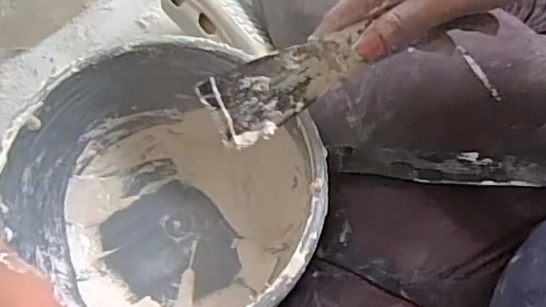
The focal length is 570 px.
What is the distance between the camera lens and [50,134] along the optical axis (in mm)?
449

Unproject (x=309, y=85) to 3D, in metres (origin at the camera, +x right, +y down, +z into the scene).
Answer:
(0.024, -0.045, 0.380)

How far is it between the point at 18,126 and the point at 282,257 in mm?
226

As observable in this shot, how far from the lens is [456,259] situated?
38.1cm

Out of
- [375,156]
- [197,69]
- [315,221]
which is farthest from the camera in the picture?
[197,69]

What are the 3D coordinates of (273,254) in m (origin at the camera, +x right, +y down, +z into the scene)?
(0.000, 0.084, 0.469)

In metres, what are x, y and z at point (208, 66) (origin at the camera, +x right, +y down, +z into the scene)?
(-0.054, -0.071, 0.473)

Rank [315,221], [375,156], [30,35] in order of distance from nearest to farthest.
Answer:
[315,221] → [375,156] → [30,35]

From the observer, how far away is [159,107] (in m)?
0.507

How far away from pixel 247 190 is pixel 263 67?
0.486 feet

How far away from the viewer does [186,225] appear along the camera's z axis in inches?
19.46

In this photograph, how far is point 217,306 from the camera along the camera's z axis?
1.511 feet

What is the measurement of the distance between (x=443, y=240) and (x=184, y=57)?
0.791 feet

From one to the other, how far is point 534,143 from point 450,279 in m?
0.109

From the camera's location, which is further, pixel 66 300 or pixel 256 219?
pixel 256 219

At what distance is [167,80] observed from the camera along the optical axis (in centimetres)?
48.0

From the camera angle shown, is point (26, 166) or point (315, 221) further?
point (26, 166)

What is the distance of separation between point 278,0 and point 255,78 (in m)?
0.155

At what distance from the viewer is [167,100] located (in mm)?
502

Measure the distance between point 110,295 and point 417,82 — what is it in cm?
29.7

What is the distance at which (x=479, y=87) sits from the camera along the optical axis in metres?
0.416

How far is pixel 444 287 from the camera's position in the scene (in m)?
0.378

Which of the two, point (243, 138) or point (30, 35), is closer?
point (243, 138)
